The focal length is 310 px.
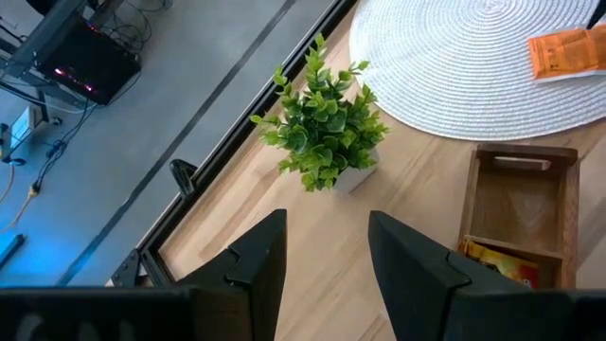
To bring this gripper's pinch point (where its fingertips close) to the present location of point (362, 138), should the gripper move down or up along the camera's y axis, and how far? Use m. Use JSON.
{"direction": "up", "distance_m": 0.051}

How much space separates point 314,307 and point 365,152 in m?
0.188

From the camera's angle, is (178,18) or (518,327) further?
(178,18)

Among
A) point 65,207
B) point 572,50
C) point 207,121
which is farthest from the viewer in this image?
point 65,207

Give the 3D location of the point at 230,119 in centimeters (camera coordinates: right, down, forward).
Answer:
(-45.0, -32.0, 185.1)

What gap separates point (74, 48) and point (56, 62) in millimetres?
158

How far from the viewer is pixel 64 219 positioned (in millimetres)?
2208

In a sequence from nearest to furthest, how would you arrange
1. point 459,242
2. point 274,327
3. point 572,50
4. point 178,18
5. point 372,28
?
point 274,327 → point 459,242 → point 572,50 → point 372,28 → point 178,18

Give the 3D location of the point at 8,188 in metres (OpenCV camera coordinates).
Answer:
(-2.691, 0.145, 2.750)

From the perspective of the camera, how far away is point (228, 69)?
2036mm

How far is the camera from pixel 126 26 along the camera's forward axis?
8.938 feet

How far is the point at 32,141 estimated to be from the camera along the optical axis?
9.436 ft

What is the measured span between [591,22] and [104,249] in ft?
7.594

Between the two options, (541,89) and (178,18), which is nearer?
(541,89)

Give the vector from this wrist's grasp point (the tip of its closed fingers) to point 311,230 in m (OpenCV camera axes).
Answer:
(-0.003, 0.052, 0.271)

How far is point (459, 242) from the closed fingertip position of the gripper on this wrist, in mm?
205

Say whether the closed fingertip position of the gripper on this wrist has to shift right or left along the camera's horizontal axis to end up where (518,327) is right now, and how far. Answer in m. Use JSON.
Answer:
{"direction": "right", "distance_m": 0.021}

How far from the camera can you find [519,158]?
0.866ft

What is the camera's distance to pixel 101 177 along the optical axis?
220.4 cm

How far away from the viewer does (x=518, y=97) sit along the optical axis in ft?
1.077

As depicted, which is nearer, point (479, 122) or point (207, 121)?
point (479, 122)

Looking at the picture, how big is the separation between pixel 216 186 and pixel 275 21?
1850 millimetres

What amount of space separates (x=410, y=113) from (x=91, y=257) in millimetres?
2245

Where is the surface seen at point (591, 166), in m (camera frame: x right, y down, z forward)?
(0.265, -0.006, 0.281)

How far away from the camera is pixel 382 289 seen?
9.3cm

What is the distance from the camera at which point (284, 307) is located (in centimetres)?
36.0

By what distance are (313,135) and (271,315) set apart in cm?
21.2
